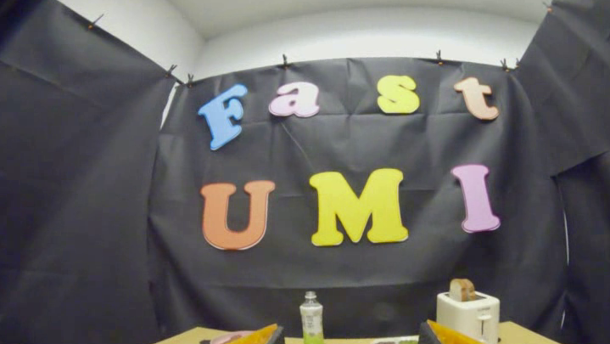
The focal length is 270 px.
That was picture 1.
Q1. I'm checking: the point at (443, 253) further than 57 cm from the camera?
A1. Yep

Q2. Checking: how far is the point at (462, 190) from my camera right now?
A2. 93.5 cm

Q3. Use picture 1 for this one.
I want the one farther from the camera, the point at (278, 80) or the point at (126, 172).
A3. The point at (278, 80)

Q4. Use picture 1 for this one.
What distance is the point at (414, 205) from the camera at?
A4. 95.3 cm

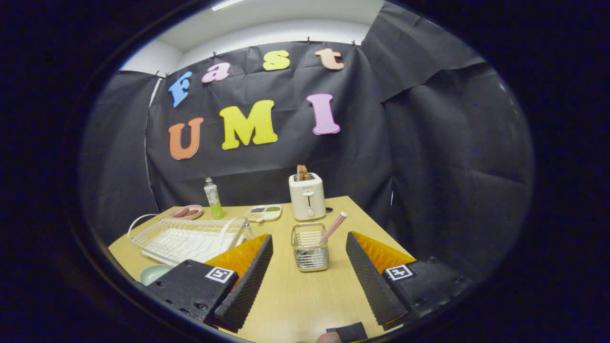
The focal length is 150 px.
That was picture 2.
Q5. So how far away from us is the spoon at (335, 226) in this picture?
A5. 26.3 cm

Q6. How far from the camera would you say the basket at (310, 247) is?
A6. 26.7 cm

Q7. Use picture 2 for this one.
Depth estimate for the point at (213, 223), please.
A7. 41.3 cm

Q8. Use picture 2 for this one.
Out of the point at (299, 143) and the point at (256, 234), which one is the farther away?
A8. The point at (299, 143)

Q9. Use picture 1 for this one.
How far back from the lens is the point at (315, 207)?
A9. 100.4 cm

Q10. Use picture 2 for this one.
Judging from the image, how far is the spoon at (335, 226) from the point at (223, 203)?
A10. 82.5 cm

